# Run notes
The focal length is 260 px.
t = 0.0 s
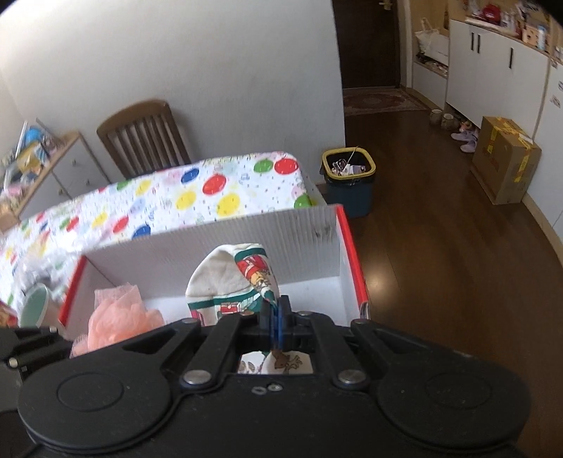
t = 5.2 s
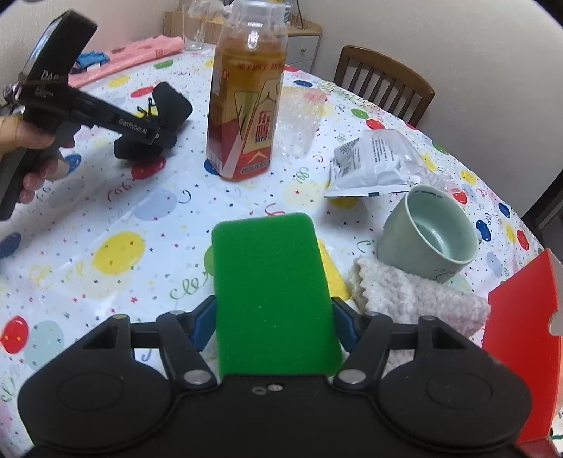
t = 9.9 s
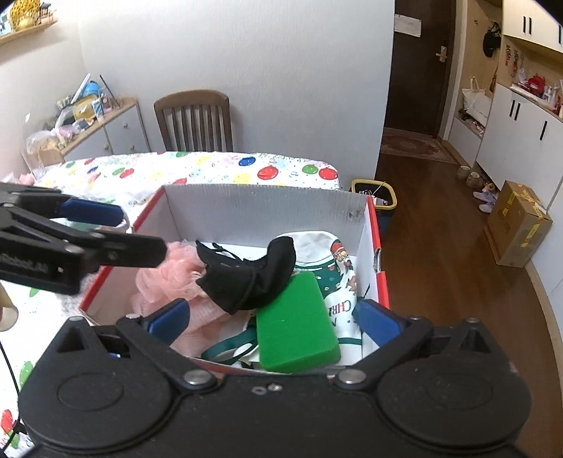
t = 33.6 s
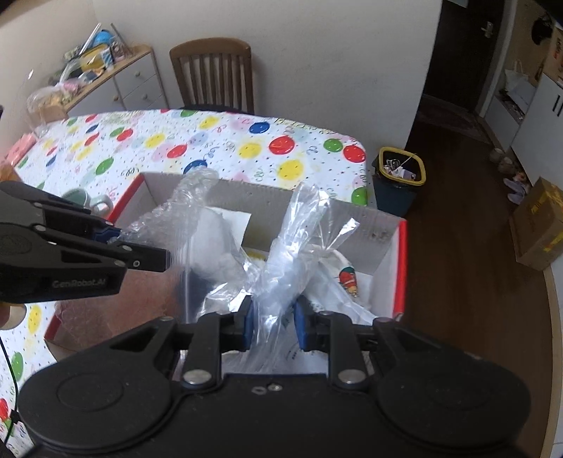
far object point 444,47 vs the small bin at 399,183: point 444,47
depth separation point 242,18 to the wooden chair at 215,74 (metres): 0.251
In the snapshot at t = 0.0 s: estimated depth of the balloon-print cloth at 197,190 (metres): 0.439
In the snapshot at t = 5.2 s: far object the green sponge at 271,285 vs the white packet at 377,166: white packet
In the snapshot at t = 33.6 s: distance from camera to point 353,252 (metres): 0.268
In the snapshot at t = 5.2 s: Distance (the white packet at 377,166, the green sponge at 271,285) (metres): 0.156
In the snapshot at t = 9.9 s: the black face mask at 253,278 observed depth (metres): 0.250
